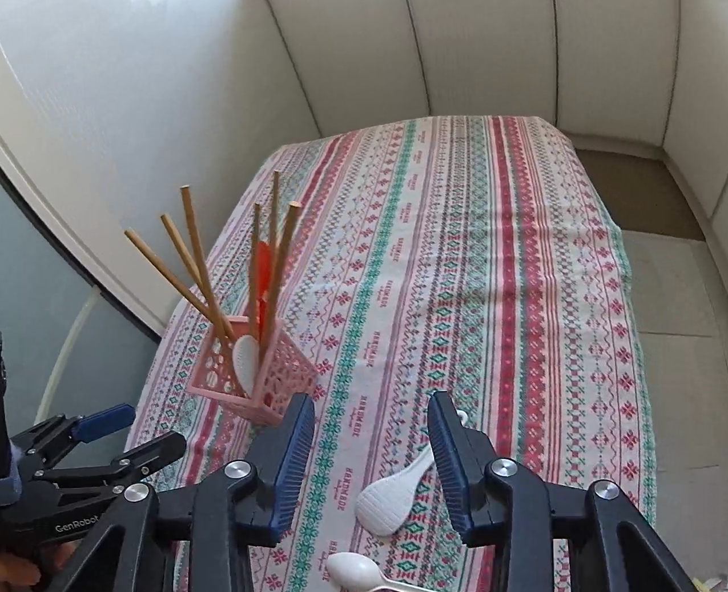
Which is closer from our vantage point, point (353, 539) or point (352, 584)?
point (352, 584)

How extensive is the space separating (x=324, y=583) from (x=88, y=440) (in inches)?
9.07

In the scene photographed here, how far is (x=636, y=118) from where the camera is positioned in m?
0.741

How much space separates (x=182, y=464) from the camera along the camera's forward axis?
0.327 metres

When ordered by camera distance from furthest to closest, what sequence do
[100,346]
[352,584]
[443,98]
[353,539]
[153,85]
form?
[443,98], [153,85], [100,346], [353,539], [352,584]

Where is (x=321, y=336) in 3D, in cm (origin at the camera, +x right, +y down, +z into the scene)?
(-4.7, 4.5, 38.3)

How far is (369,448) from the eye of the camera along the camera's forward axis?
0.299 meters

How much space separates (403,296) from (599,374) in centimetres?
22.5

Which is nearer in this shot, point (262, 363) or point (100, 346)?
point (262, 363)

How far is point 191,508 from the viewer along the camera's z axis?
0.065 metres

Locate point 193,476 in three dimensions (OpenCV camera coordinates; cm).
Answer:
(-19.0, 19.6, 31.6)

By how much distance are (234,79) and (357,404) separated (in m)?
0.824

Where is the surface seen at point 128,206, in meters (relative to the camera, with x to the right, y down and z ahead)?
(-0.419, -0.163, 0.506)

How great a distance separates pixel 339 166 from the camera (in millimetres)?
590

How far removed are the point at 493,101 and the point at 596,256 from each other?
77.8 cm

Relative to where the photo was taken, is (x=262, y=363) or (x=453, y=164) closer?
(x=262, y=363)

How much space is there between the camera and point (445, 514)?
9.71 inches

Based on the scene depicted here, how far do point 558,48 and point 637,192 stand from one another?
48.3cm

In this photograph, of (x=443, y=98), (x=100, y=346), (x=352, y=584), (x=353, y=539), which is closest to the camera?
(x=352, y=584)

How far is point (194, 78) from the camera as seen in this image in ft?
1.969

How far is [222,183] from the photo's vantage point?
0.741 meters

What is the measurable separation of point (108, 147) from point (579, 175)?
76.5 cm

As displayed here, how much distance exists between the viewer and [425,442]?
28.9 cm
